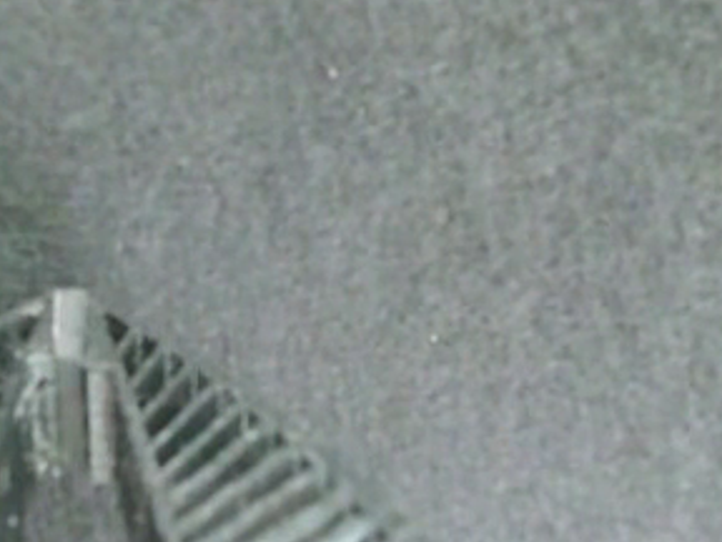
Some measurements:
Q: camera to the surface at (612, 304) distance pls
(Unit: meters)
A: Estimated at 0.178 meters.
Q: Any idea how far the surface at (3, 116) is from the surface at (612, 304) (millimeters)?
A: Close to 95 millimeters.
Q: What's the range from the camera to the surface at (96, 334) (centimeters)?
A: 12.4 centimeters, roughly.
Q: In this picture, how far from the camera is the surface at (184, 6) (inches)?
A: It's roughly 6.1 inches from the lens.
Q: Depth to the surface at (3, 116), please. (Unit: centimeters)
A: Depth: 15.4 centimeters.
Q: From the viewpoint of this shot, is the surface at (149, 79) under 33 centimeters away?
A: Yes.
